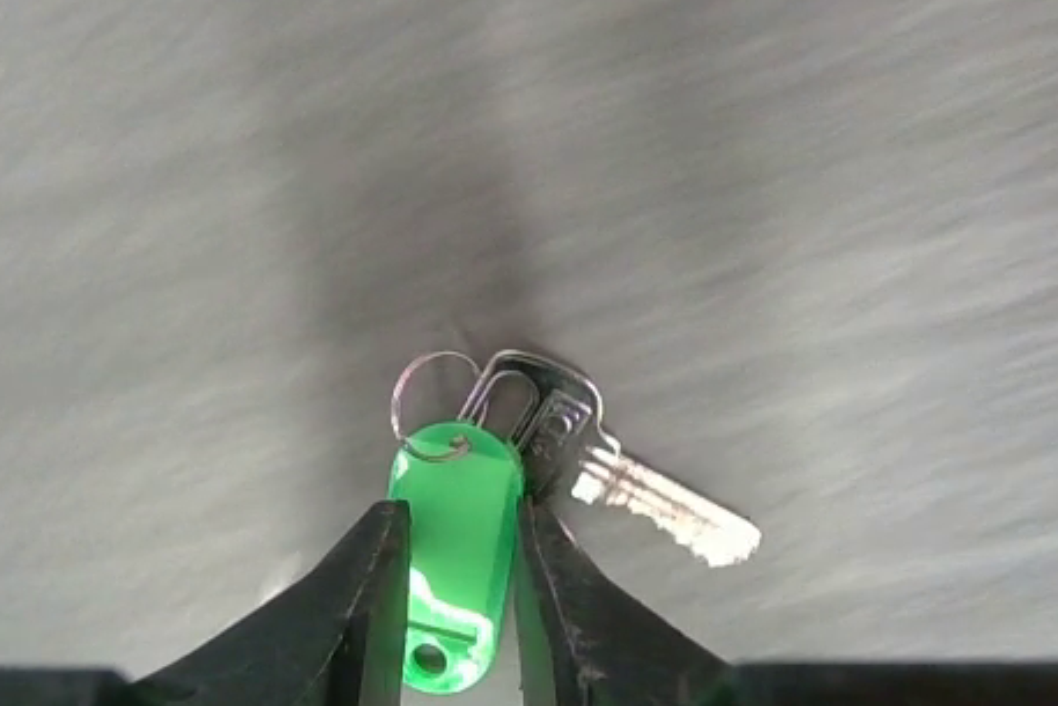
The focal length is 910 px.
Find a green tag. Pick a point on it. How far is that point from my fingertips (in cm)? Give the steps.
Where the fingertips would meet: pixel (460, 524), depth ~ 14.9 cm
Green tag: pixel (464, 498), depth ~ 13.9 cm
Forward = object depth - fingertip depth = 13.9 - 14.9 = -1.0 cm
Right of the fingertips ~ 0.1 cm
Down from the fingertips ~ -0.5 cm
Straight-line distance = sqrt(forward**2 + right**2 + down**2) = sqrt((-1.0)**2 + 0.1**2 + (-0.5)**2) = 1.1 cm
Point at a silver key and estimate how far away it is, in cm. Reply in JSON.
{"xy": [561, 438], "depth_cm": 14.7}
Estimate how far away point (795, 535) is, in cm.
14.9
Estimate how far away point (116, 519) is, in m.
0.158
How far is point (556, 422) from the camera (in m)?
0.147
